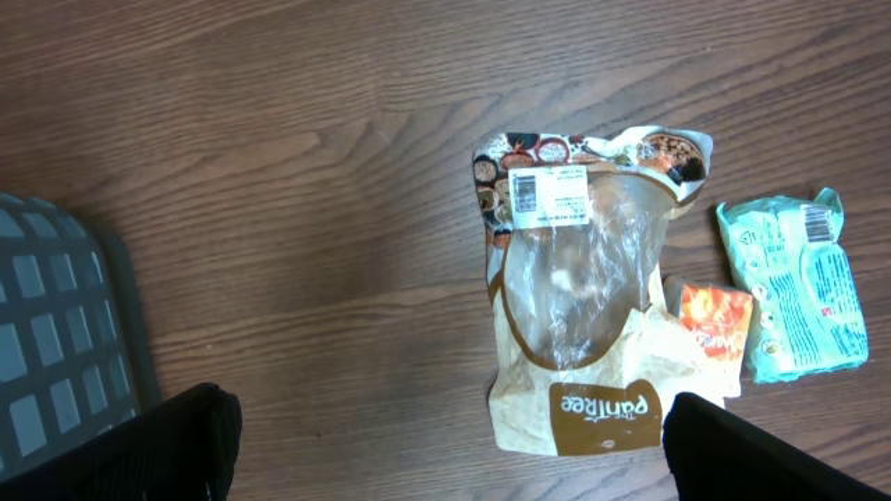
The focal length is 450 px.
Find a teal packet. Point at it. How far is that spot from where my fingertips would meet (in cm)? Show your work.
Where the fingertips would meet: at (442, 411), depth ≈ 9.5 cm
Teal packet: at (781, 230), depth ≈ 29.7 cm
Forward = object depth − fingertip depth = 29.7 − 9.5 = 20.2 cm
Right of the fingertips ≈ 22.3 cm
Down from the fingertips ≈ -4.8 cm
Distance = √(forward² + right² + down²) = √(20.2² + 22.3² + (-4.8)²) = 30.5 cm
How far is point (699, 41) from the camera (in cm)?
30.8
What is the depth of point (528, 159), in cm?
29.4
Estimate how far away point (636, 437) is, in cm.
28.4
